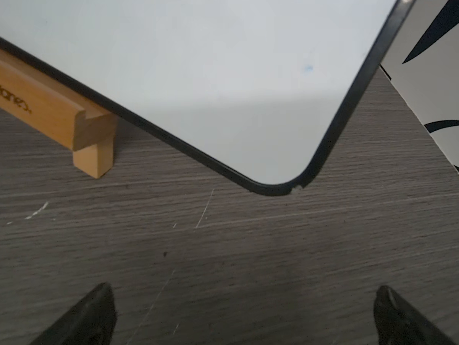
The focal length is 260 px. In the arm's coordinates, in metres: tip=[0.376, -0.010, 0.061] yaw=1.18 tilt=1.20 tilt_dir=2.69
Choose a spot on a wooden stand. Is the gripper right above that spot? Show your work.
Wooden stand: at (53, 102)
Where the gripper would land: (241, 323)
Offset right in the image ≈ -0.101 m
Offset up in the image ≈ 0.070 m
Image right, in the arm's axes = (cos(yaw), sin(yaw)) = (cos(1.18), sin(1.18)) = (0.381, 0.925)
Image up, in the arm's axes = (-sin(yaw), cos(yaw)) = (-0.925, 0.381)
Move = offset right × image right + offset up × image up = -0.101 × (0.381, 0.925) + 0.070 × (-0.925, 0.381) = (-0.103, -0.067) m
Target = tip + move = (0.376, -0.010) + (-0.103, -0.067) = (0.273, -0.077) m
Length of the move = √((-0.103)² + (-0.067)²) = 0.123 m
Lined up (within 0.02 m)? 0.123 ≥ 0.02, so no
